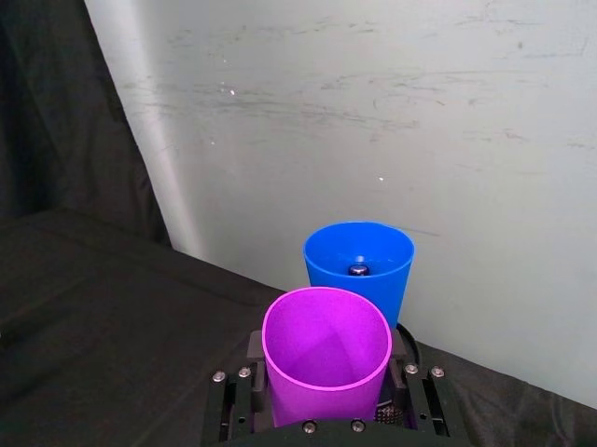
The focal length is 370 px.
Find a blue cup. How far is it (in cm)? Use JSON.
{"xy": [345, 247], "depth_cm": 24.7}
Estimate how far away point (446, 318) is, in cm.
72.2
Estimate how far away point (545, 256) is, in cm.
56.3
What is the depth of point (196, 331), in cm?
41.5
